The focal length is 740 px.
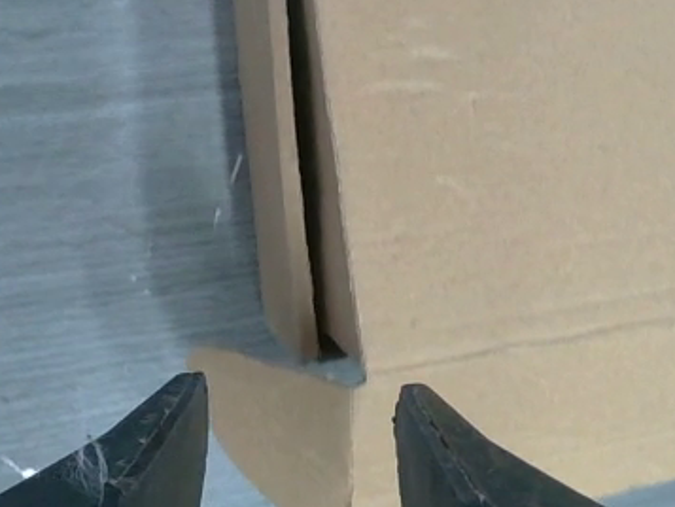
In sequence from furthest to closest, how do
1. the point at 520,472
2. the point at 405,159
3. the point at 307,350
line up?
the point at 307,350, the point at 405,159, the point at 520,472

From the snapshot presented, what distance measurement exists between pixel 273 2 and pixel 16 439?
16.8 cm

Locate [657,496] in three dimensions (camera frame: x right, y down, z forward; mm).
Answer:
(144, 110, 333)

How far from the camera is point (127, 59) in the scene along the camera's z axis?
23.9 cm

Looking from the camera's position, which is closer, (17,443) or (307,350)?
(307,350)

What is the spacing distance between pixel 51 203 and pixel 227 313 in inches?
2.74

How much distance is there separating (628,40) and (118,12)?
0.495 feet

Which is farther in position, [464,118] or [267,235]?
[267,235]

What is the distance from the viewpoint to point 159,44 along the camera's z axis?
0.791ft

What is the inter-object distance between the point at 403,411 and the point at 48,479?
0.068 meters

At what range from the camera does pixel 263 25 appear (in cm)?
19.7

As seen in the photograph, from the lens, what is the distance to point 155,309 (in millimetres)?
254

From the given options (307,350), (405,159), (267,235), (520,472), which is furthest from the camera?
(267,235)

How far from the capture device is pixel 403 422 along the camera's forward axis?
13.8 cm

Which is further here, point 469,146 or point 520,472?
point 469,146

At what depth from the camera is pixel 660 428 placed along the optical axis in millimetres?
218

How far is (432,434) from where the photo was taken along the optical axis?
111 millimetres

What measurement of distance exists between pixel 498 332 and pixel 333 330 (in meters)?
0.042

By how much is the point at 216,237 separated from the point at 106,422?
0.076 metres

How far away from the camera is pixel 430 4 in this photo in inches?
7.20

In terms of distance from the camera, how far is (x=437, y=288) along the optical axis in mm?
183

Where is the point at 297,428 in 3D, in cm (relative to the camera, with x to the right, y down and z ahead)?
(-1.0, 4.6, 19.2)

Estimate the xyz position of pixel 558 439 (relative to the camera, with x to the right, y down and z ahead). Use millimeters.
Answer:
(62, 52, 206)
